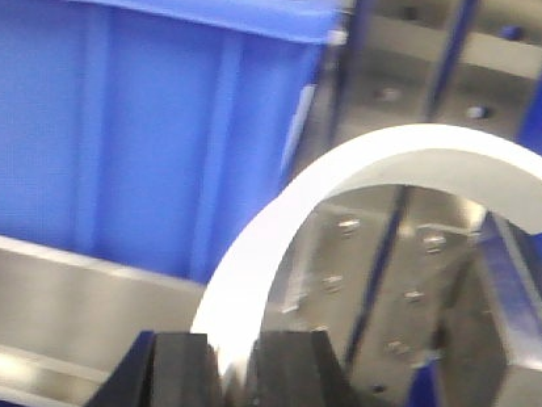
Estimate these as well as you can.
**Question:** Tell me: the spot at pixel 295,212 or the blue bin seen at 54,87, which is nearer the camera?
**Answer:** the spot at pixel 295,212

**Question:** Relative to the camera, is the spot at pixel 530,210 nearer than the spot at pixel 421,34? Write 1 for yes and 0 for no.
**Answer:** 1

**Question:** Figure out whether the spot at pixel 240,363 or the spot at pixel 105,252 is nearer the camera.
**Answer:** the spot at pixel 240,363

